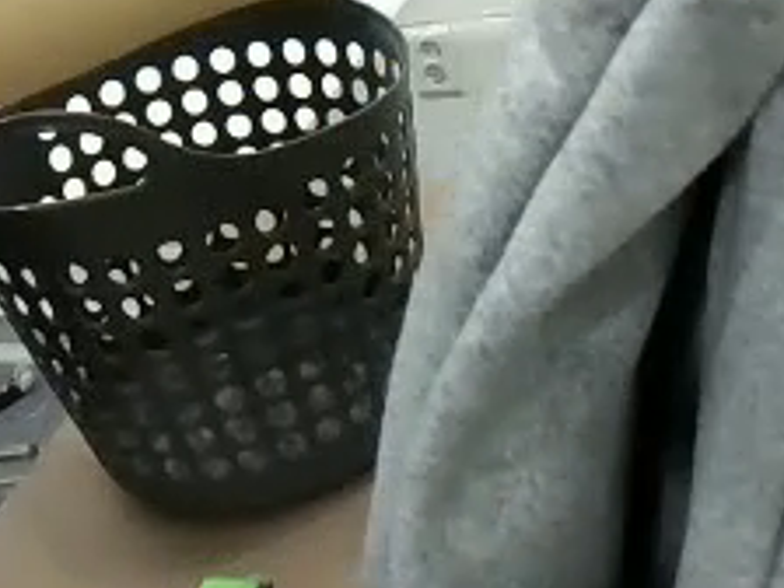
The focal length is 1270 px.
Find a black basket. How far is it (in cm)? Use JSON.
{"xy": [194, 225], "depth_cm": 52.7}
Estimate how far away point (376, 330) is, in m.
0.613
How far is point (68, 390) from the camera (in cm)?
58.7
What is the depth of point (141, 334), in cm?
55.0
